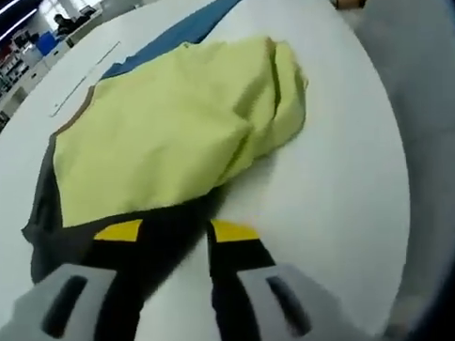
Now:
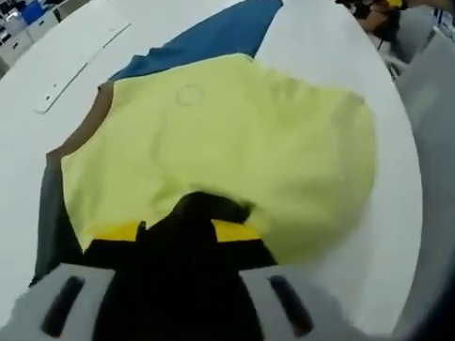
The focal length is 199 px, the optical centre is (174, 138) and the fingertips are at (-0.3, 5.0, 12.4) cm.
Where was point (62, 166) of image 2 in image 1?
[56, 142]
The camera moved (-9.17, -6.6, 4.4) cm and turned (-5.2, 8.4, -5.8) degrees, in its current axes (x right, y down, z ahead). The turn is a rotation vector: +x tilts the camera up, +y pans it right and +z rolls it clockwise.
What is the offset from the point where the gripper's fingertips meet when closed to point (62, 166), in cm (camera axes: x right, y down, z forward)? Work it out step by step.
Match in image 1: (56, 142)
Lens distortion: too large to triangulate
Depth ≈ 18.6 cm
Right of the camera ≈ -12.0 cm
Down from the camera ≈ 3.0 cm
From the fingertips = (right, down, depth) - fingertips = (-12.0, 3.0, 18.6) - (-0.3, 5.0, 12.4) = (-11.7, -2.0, 6.2) cm
Would the fingertips close on that exact spot? no
